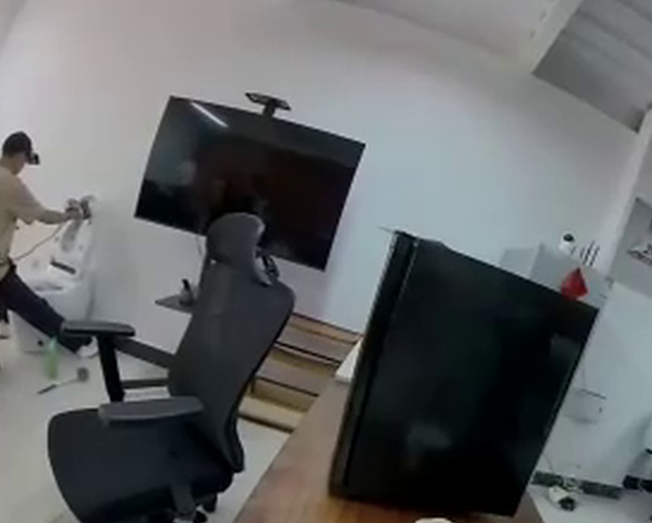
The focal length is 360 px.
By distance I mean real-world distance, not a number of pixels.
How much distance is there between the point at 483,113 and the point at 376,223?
0.99 m

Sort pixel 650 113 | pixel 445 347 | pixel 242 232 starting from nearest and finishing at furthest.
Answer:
pixel 445 347 < pixel 242 232 < pixel 650 113

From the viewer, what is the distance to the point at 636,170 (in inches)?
71.86

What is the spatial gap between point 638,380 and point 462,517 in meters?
2.17

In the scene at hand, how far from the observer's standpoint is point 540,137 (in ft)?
7.00

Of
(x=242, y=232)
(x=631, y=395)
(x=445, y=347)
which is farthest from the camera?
(x=631, y=395)

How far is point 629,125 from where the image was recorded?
2012 mm

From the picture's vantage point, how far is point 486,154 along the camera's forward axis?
2.20 m

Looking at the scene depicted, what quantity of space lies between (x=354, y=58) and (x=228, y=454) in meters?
2.35

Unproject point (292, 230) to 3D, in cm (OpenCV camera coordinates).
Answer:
(-17.7, -16.4, 211.4)

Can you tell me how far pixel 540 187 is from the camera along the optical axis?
2105mm

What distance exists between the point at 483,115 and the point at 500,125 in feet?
0.40

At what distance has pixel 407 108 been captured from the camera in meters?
2.33

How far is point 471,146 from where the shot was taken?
222.5 cm

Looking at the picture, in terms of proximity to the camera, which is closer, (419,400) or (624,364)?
(419,400)

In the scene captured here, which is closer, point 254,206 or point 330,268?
point 254,206

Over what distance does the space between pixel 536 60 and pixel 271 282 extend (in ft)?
7.12

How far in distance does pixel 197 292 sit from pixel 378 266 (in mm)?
1068

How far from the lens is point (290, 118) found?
2.49m

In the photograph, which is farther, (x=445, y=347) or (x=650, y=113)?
(x=650, y=113)

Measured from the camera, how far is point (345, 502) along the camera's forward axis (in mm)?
577

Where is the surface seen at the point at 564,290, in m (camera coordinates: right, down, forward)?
(1.152, 0.088, 1.540)

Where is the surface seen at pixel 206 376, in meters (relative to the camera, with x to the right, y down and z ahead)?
(-0.391, 0.336, 1.189)
